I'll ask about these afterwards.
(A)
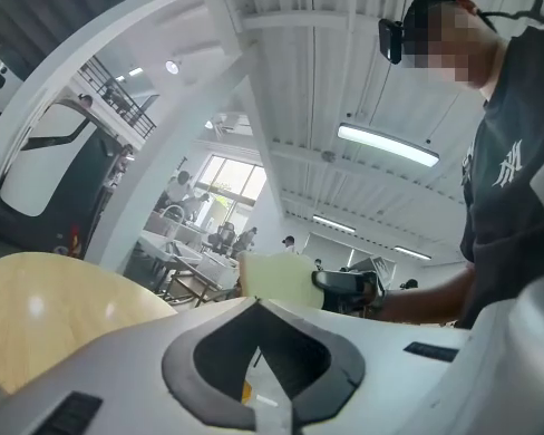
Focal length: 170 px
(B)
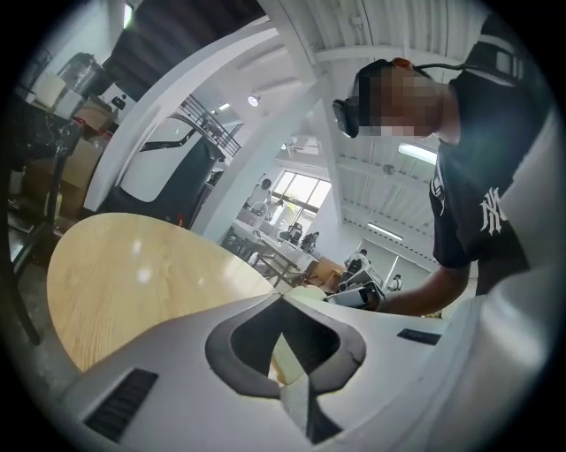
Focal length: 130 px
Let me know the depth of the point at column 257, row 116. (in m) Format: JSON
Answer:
{"answer_m": 4.2}
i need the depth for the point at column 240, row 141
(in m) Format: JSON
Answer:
{"answer_m": 5.1}
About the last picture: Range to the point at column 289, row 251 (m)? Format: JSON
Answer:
{"answer_m": 1.0}
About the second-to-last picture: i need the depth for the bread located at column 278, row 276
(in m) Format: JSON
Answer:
{"answer_m": 0.2}
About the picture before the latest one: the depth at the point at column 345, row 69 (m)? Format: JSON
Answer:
{"answer_m": 1.0}
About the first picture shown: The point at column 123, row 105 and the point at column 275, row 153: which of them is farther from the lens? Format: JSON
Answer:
{"answer": "point at column 123, row 105"}
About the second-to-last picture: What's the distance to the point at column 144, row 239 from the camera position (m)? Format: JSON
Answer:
{"answer_m": 0.8}
